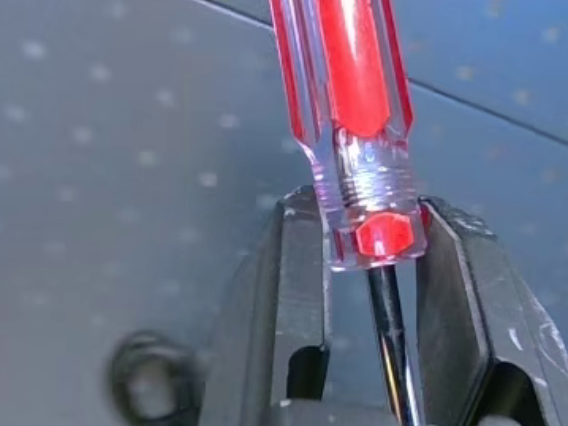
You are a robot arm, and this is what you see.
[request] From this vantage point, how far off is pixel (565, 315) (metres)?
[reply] 0.246 m
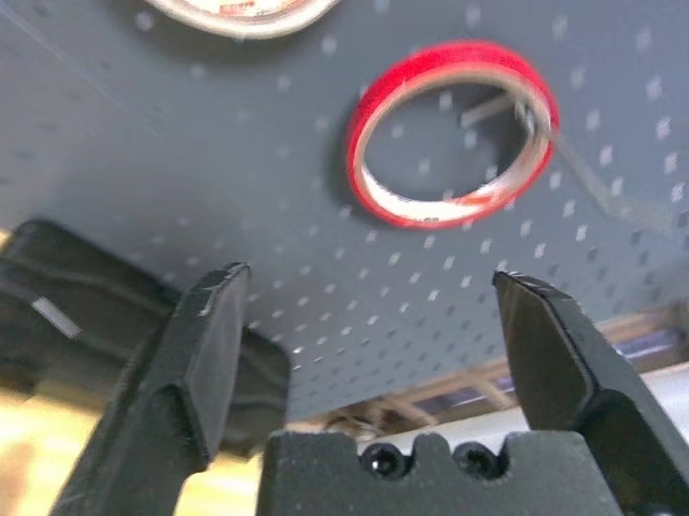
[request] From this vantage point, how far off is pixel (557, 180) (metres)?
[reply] 0.217 m
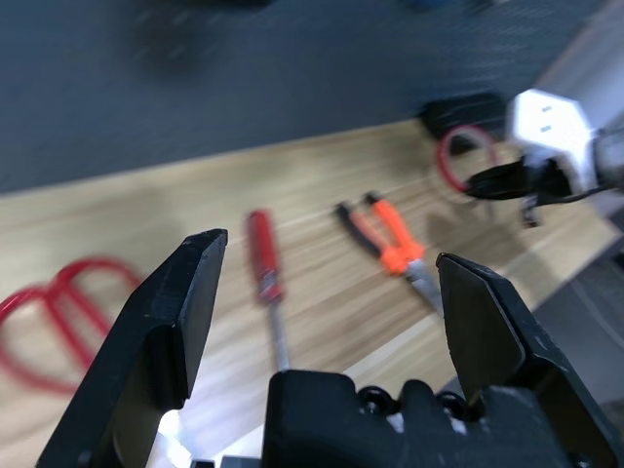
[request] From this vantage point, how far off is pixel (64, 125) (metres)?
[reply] 0.260 m
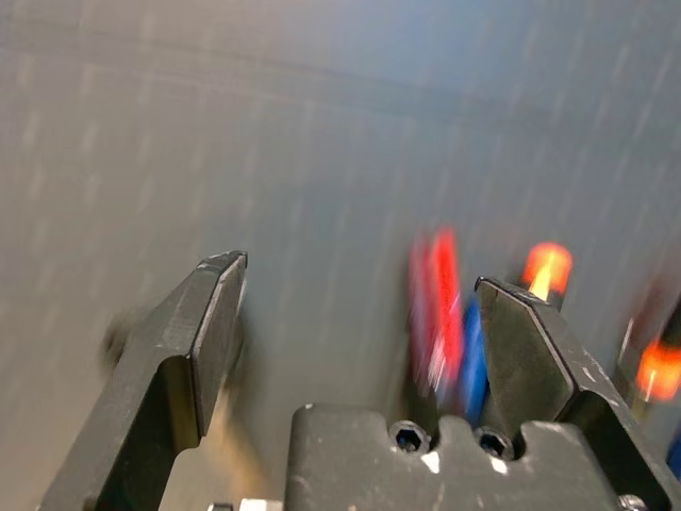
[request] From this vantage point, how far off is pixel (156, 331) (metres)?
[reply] 0.081 m
